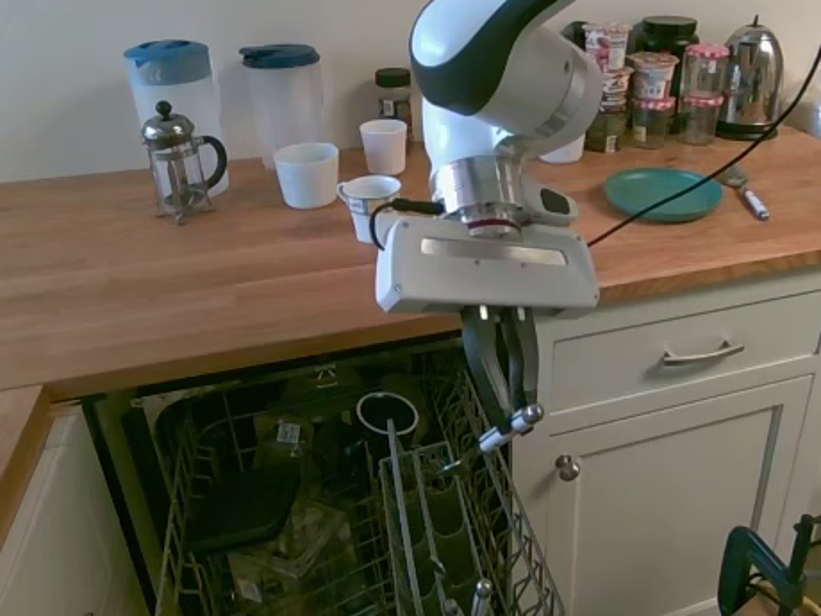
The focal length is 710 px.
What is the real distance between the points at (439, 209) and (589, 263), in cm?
14.5
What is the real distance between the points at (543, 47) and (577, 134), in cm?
9.3
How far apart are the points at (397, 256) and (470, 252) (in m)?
0.067
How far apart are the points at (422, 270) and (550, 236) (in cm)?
13.3
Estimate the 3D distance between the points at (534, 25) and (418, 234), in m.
0.189
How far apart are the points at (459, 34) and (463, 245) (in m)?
0.175
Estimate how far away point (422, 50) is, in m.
0.541
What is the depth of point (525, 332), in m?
0.589
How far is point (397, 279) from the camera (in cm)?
55.0
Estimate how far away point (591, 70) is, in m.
0.607
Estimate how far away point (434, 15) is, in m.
0.541
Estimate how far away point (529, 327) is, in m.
0.593
